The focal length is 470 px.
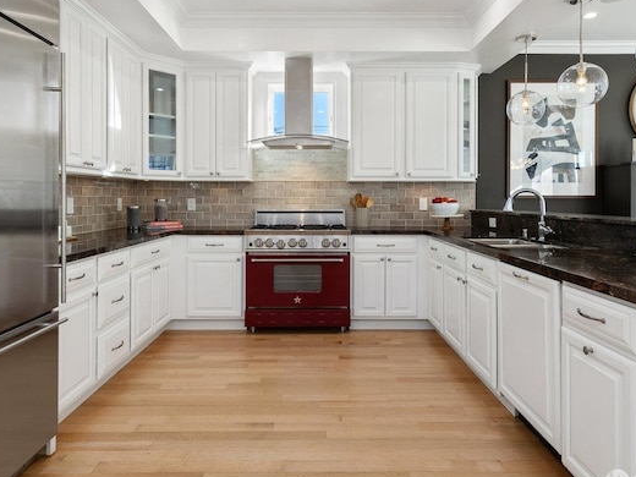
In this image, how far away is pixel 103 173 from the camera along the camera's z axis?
340cm

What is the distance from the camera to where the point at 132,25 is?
3449 mm

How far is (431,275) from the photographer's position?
4079mm

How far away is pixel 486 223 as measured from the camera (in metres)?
4.23

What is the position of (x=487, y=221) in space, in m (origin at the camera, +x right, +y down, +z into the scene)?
(1.52, -0.15, 4.20)

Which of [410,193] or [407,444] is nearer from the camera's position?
[407,444]

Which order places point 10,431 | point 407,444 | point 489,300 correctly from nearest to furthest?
point 10,431 < point 407,444 < point 489,300

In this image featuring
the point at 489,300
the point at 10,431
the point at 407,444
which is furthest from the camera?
the point at 489,300

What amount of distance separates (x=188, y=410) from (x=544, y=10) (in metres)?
3.44

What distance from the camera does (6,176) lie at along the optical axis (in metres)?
1.68

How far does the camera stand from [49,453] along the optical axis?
2089 mm

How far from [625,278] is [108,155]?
327cm

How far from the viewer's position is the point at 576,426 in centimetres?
176

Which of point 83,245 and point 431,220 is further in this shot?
point 431,220

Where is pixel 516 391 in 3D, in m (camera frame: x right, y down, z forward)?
(0.98, 0.76, 2.33)

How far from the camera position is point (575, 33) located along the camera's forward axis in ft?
14.5

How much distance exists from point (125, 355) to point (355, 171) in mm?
2501

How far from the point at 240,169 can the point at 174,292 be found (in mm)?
1283

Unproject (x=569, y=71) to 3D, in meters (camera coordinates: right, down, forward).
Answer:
(1.62, -1.08, 3.02)

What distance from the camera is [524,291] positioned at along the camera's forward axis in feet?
7.24

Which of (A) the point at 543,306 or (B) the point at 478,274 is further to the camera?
(B) the point at 478,274

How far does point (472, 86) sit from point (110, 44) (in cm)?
314

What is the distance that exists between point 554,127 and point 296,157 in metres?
2.60
